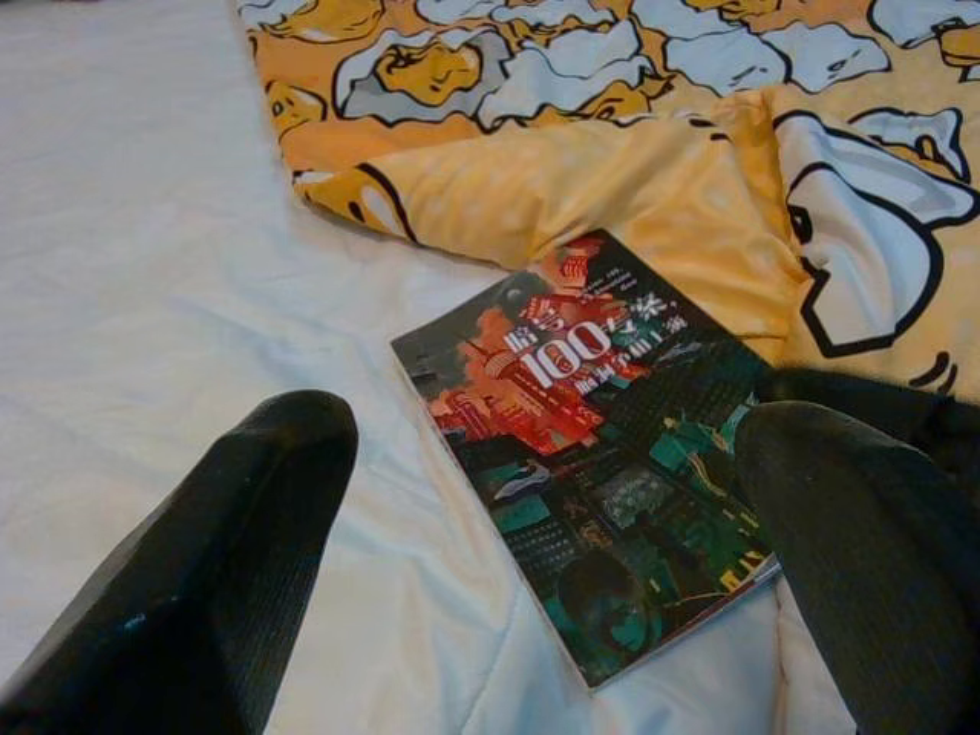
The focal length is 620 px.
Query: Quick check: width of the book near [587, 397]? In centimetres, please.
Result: around 15.2 centimetres
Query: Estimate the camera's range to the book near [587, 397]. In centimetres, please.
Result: around 31.1 centimetres
